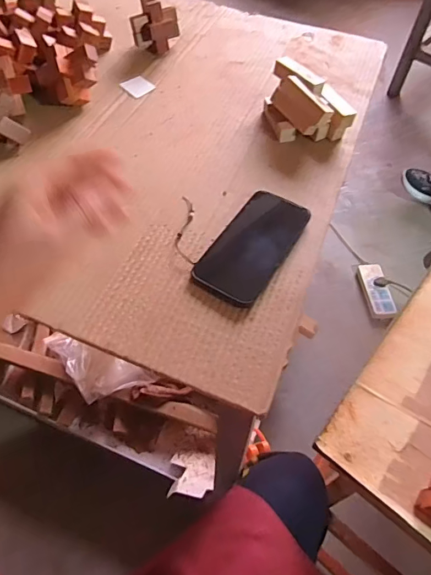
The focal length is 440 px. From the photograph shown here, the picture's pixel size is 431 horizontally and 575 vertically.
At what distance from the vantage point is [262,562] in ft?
1.88

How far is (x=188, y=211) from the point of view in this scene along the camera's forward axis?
0.54m

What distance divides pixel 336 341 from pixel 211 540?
855mm

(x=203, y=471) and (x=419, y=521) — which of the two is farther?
(x=203, y=471)

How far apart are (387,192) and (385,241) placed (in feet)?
0.85

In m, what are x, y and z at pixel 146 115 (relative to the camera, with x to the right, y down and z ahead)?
(-0.105, -0.263, 0.648)

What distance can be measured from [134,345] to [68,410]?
707 millimetres

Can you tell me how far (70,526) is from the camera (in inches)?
40.74

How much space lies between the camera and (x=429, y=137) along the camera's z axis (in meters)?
2.06

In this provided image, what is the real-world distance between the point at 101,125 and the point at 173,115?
109 mm

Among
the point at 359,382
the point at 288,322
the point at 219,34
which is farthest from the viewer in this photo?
the point at 219,34

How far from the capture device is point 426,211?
5.398ft

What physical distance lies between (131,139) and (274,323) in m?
0.34

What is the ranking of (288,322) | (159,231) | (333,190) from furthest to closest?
(333,190), (159,231), (288,322)

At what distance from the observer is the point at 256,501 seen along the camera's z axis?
63.8 centimetres

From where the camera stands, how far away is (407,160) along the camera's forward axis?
1.84m

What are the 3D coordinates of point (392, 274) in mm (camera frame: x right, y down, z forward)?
(574, -50, 1449)

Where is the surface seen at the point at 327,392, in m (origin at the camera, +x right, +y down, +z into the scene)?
(0.312, 0.290, 1.270)

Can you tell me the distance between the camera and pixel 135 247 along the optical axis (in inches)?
19.99

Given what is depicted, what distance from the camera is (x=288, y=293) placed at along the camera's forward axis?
0.48 m

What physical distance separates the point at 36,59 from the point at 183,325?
498mm

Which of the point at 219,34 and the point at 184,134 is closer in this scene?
the point at 184,134

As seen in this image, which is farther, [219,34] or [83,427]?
[83,427]
